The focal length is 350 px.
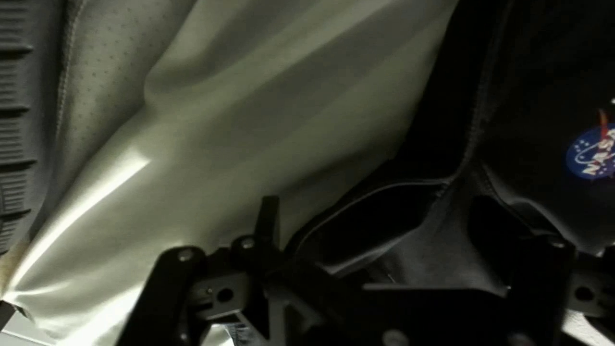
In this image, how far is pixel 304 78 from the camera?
0.151 m

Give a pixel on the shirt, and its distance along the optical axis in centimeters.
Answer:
[538, 86], 15.7 centimeters

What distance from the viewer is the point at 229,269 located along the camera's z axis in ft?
0.365

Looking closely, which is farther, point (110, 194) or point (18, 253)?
point (18, 253)

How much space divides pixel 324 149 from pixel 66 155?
0.122 metres

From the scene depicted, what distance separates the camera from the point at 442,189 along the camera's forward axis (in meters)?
0.158

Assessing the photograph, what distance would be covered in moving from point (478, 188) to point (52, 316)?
268 mm

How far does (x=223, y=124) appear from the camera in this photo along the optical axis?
15.7 cm

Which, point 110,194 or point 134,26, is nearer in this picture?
point 134,26

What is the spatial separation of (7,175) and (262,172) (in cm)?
10.4

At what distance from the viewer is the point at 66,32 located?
14.0cm

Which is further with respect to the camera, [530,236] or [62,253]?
[62,253]

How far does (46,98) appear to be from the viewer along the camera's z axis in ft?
0.456

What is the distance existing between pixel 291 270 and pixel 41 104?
0.121 meters

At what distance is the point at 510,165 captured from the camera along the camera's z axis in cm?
17.1

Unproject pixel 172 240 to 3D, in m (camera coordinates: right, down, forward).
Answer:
(-0.074, 0.035, 0.189)

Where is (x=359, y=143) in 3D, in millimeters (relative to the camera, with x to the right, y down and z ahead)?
(23, -15, 167)

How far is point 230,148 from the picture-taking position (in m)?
0.165
